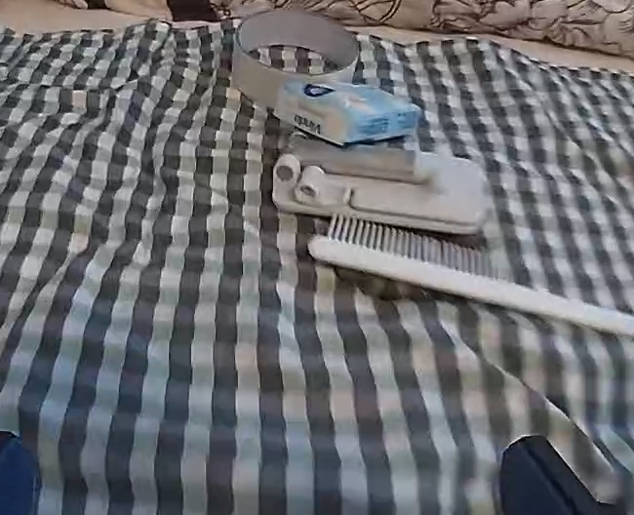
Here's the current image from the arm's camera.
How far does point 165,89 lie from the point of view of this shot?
14.6in
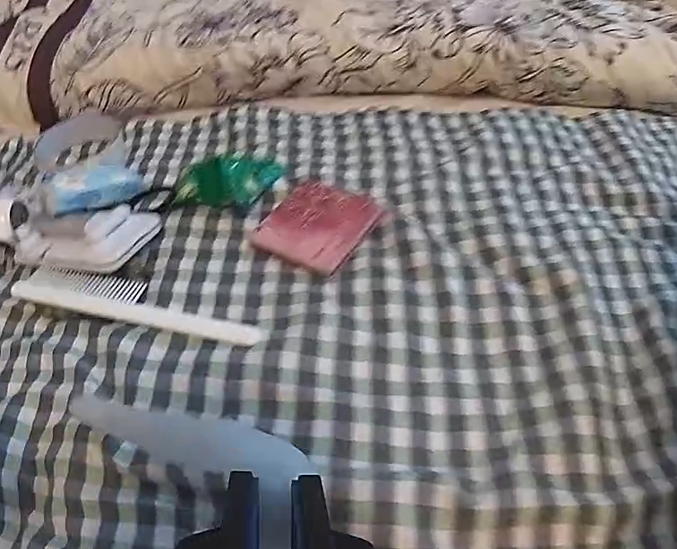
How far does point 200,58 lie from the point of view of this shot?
19.1in
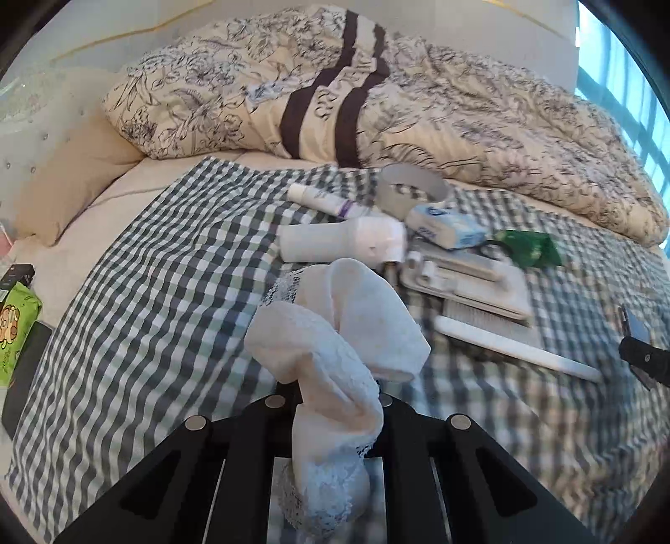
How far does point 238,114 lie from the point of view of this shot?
13.1in
